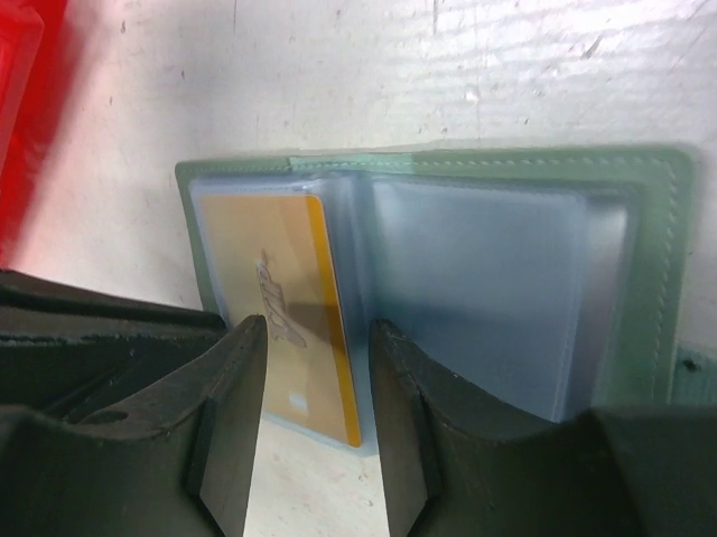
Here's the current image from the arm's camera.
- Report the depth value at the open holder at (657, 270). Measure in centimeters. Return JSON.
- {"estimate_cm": 10.5}
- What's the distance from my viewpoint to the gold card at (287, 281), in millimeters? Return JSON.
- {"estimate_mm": 152}
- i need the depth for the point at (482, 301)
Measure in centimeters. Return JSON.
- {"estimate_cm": 12.5}
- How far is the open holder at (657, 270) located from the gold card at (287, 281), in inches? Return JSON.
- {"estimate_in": 3.8}
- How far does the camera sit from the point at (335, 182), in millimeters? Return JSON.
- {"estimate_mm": 136}
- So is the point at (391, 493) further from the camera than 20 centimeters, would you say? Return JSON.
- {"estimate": false}
